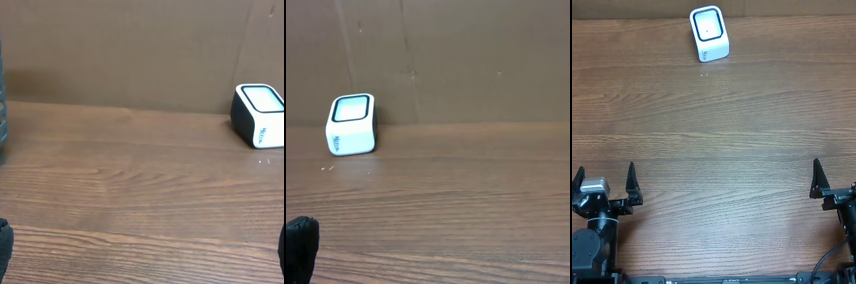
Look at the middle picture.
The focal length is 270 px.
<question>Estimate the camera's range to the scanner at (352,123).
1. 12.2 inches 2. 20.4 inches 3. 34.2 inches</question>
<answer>2</answer>
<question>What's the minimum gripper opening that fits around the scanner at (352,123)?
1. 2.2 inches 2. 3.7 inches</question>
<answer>2</answer>
